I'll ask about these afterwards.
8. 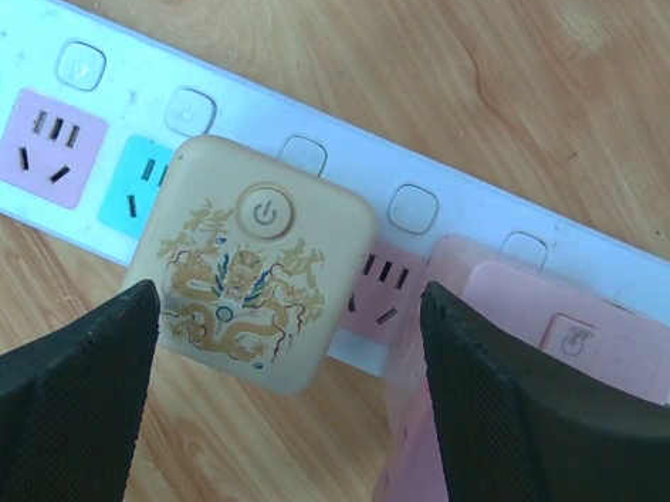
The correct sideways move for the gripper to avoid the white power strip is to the right.
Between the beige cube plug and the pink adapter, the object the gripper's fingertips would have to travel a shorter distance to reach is the beige cube plug.
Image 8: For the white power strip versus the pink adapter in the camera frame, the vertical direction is up.
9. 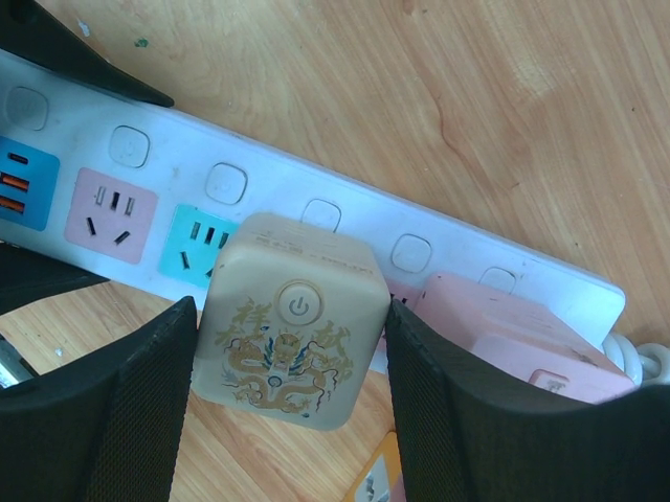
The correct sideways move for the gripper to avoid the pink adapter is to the left.
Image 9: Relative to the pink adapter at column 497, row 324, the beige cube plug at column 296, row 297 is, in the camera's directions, 6.6cm to the left, 1.1cm up and 1.4cm back.
